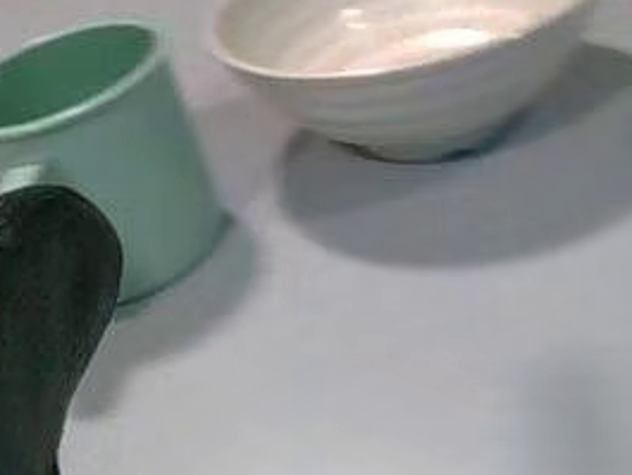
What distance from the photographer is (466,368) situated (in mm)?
287

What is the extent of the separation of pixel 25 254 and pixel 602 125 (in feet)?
1.030

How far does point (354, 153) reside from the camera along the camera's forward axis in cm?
39.0

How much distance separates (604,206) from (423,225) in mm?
63

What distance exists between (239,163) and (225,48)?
2.24 inches

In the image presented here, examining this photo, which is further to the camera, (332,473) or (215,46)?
(215,46)

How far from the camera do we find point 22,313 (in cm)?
7.8

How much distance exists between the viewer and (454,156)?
371 millimetres

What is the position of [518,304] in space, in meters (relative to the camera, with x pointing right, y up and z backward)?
(0.063, -0.021, -0.302)

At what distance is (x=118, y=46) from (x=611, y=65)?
199 millimetres

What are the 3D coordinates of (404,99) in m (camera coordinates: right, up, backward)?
(0.028, 0.044, -0.310)

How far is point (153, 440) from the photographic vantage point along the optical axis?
0.296 m

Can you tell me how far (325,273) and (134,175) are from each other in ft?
0.239

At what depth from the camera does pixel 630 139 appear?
1.157 ft

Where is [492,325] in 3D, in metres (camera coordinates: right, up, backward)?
(0.054, -0.027, -0.297)

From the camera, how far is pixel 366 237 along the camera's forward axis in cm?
34.7

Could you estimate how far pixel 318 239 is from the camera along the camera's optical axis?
0.354 meters

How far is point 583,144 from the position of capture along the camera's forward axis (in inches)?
14.06

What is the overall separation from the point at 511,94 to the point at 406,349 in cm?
9.4
